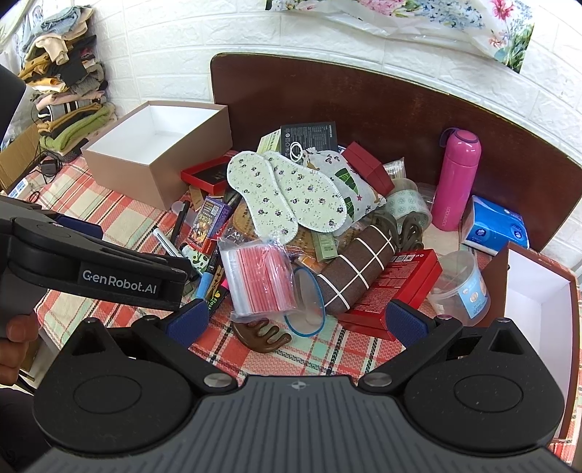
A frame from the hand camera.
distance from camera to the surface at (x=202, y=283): 16in
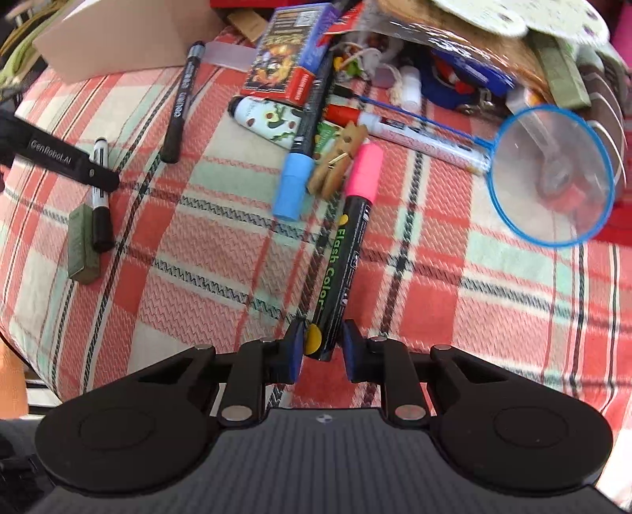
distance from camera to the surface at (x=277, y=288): 7in
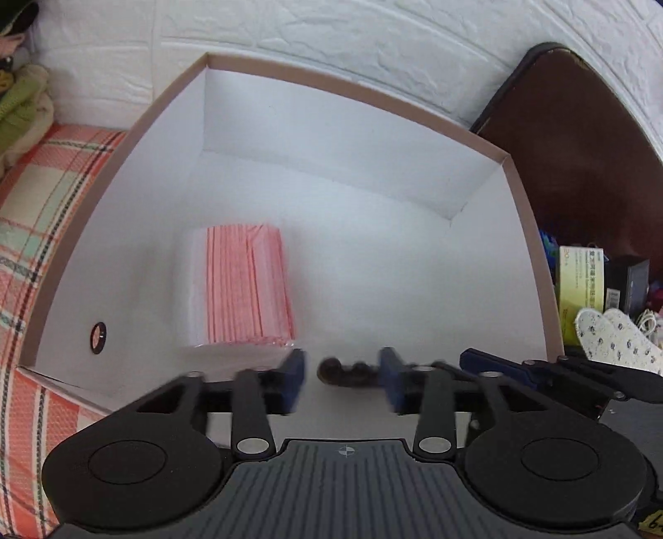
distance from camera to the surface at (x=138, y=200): 7in
